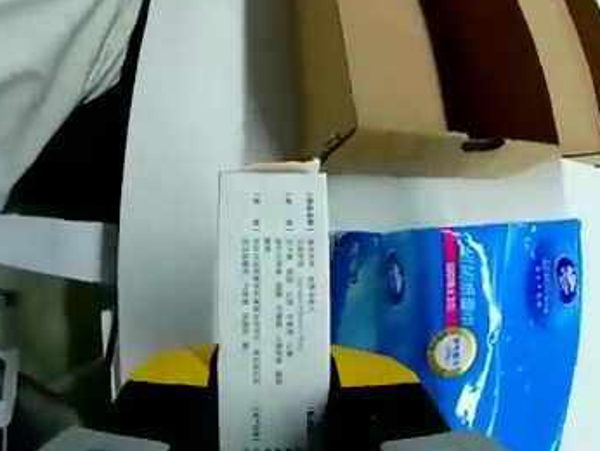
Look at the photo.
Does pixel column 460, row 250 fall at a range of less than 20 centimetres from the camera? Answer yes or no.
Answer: Yes
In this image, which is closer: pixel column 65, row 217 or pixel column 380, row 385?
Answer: Pixel column 380, row 385
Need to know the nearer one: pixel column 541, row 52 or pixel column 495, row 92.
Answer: Pixel column 541, row 52
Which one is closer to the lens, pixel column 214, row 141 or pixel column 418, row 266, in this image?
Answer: Pixel column 418, row 266
